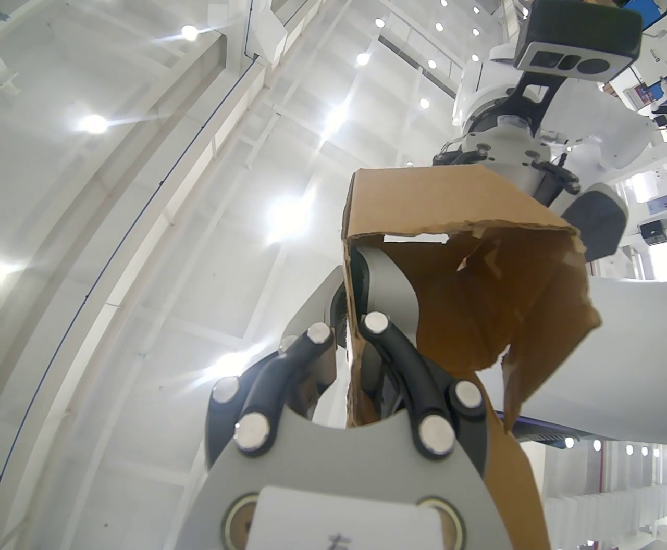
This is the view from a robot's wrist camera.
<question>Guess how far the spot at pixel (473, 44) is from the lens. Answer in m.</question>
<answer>5.44</answer>
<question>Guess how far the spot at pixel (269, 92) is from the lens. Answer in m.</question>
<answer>4.51</answer>
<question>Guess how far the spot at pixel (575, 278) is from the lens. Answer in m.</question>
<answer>0.09</answer>
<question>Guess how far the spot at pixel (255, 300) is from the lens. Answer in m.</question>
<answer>4.21</answer>
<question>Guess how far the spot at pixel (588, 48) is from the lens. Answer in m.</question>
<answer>0.13</answer>
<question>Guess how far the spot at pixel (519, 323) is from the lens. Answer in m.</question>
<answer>0.12</answer>
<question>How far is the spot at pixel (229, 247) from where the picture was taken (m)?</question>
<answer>4.21</answer>
